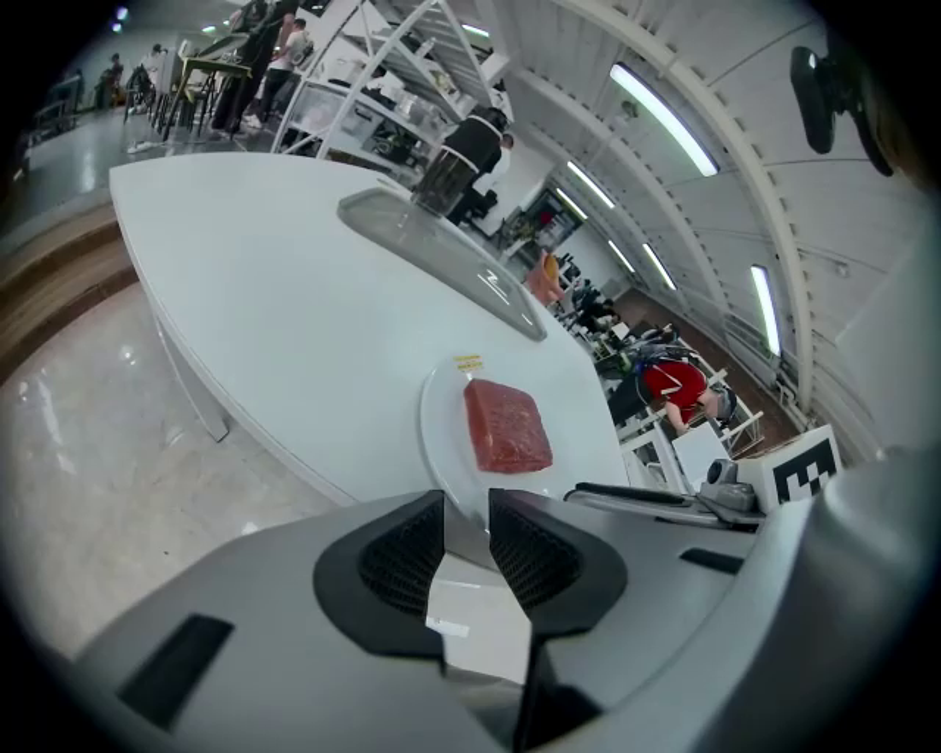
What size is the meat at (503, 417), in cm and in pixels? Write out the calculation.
Real size ≈ 6.3 cm
Endpoints: (495, 383), (518, 473)
Size in pixels = sqrt((518 - 495)^2 + (473 - 383)^2) = 93 px
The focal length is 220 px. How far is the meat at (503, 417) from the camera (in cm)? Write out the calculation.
Depth = focal length * real size / size in pixels = 220 * 6.3 / 93 = 14.9 cm
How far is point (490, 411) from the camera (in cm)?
13.9
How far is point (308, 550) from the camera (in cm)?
4.7
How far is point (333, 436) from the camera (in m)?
0.093
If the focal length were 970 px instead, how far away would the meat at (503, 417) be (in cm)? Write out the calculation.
Depth = focal length * real size / size in pixels = 970 * 6.3 / 93 = 65.7 cm
